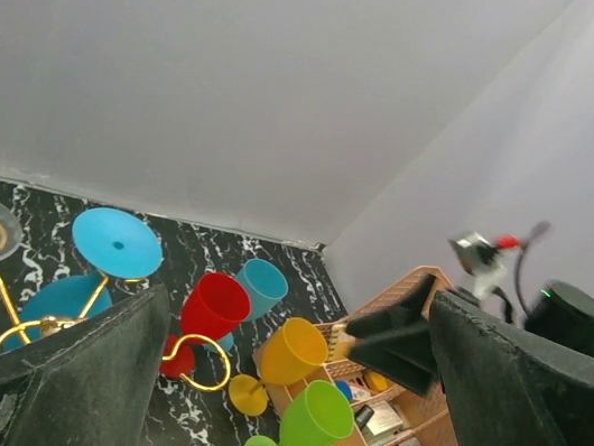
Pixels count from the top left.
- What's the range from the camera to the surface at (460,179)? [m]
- The surface at (460,179) sits about 1.002 m away.
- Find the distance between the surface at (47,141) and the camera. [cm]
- I'd say 74.7 cm.
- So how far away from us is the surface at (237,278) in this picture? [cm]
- It's 69.1 cm away.
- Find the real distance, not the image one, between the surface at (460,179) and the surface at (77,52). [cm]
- 79.3 cm
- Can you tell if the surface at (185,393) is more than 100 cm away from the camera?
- no
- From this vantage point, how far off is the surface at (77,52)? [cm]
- That's 67.5 cm.
